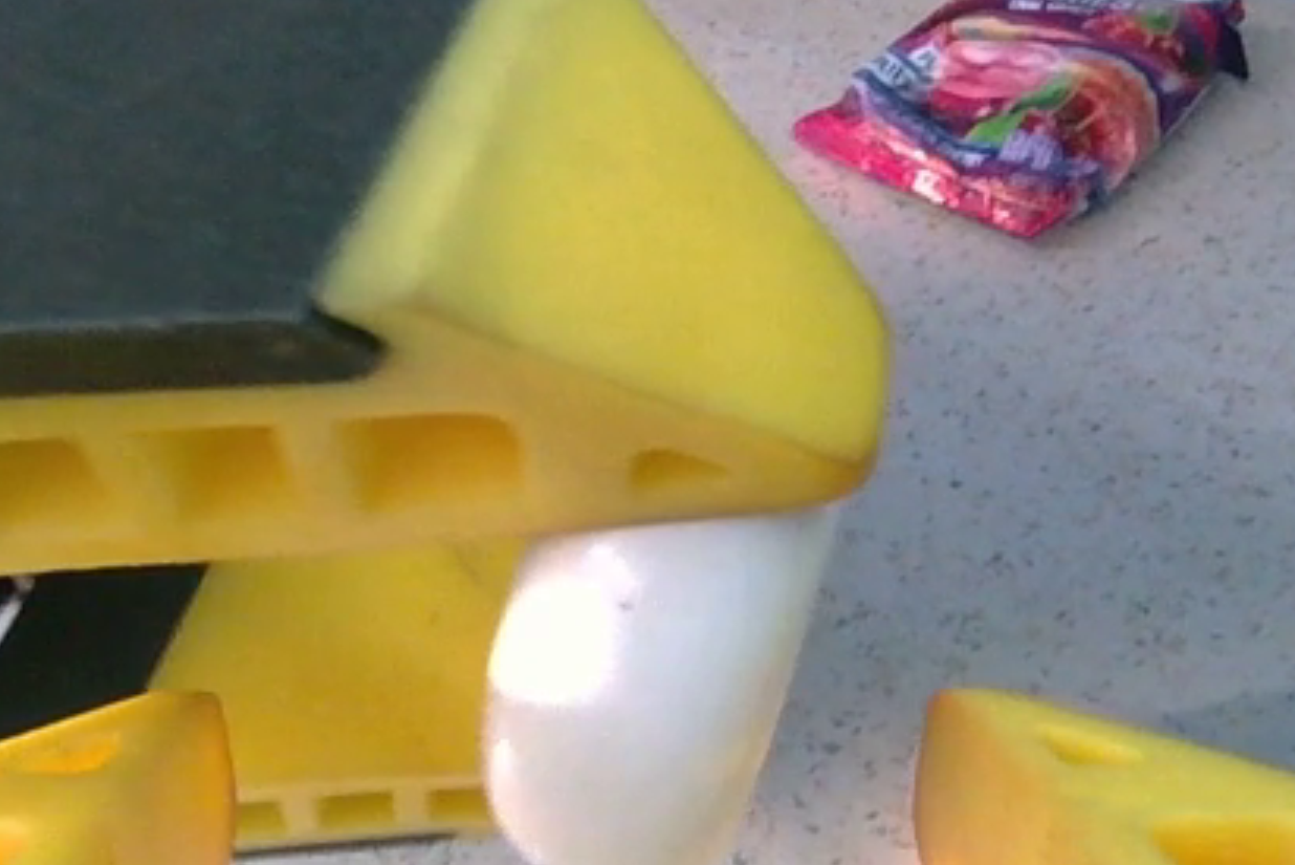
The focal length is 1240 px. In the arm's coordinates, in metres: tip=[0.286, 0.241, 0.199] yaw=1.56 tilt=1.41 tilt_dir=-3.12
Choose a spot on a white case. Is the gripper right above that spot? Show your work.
White case: pixel (645, 696)
Spot straight below the gripper: (572, 756)
Gap right in the image ~ 0.008 m
Gap up in the image ~ -0.005 m (measured parallel to the ground, though from here the point appears above the landing spot)
Image right, in the arm's axes = (cos(yaw), sin(yaw)) = (cos(1.56), sin(1.56)) = (0.011, 1.000)
Image up, in the arm's axes = (-sin(yaw), cos(yaw)) = (-1.000, 0.011)
Move = gap right * image right + gap up * image up = 0.008 * (0.011, 1.000) + (-0.005) * (-1.000, 0.011) = (0.005, 0.008) m
Goal = tip + move = (0.286, 0.241) + (0.005, 0.008) = (0.291, 0.249) m
Distance to move = sqrt(0.005**2 + 0.008**2) = 0.009 m
Lined up (within 0.02 m)? 0.009 < 0.02, so yes
